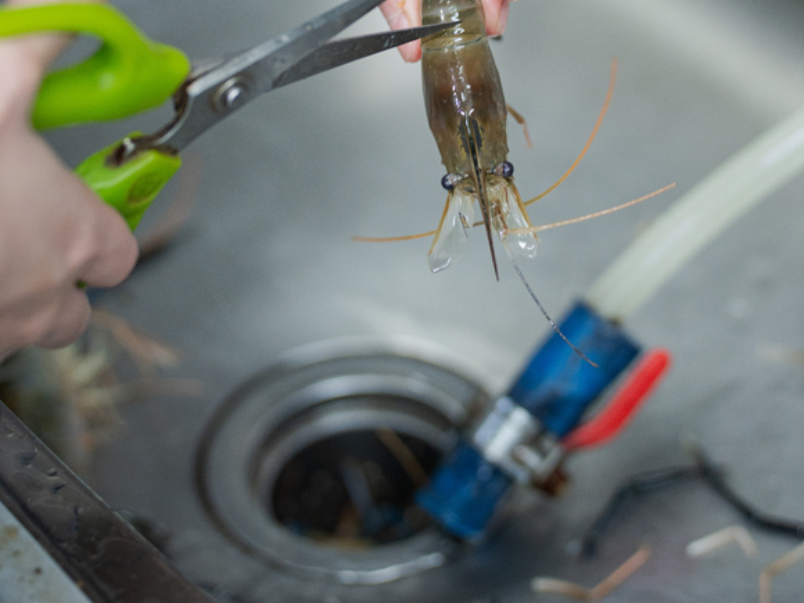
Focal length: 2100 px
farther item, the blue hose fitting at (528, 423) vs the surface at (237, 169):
surface at (237, 169)
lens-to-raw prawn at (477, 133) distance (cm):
70.6
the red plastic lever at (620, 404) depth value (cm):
77.8
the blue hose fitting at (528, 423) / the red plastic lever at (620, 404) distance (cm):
3.5
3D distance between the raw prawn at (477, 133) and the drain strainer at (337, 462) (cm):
22.7
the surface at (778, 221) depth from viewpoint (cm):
87.2
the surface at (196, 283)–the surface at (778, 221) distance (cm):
24.6
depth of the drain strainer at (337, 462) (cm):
87.1
